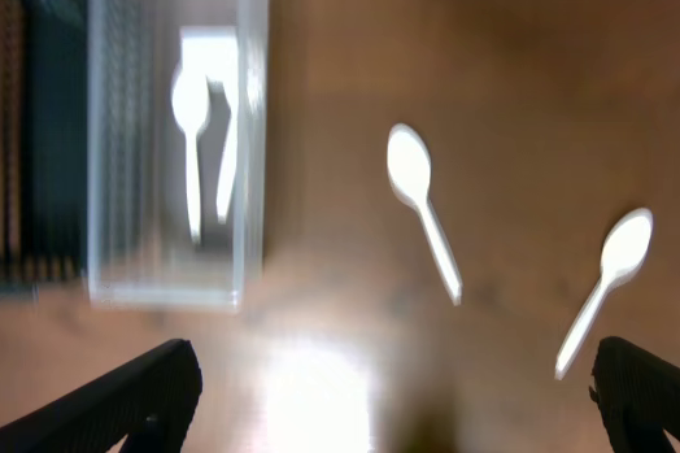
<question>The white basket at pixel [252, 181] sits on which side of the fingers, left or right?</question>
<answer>Left</answer>
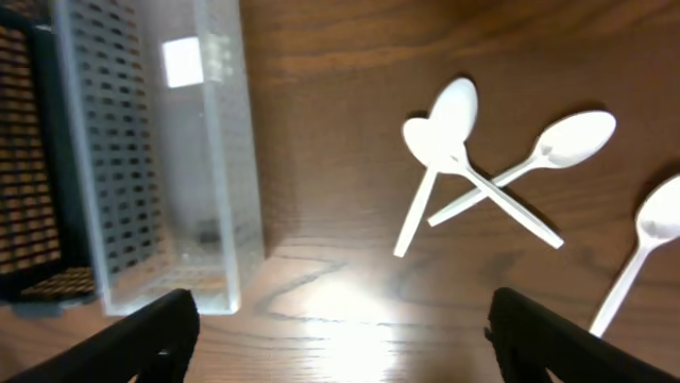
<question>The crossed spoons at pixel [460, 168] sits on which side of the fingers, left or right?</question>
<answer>Right</answer>
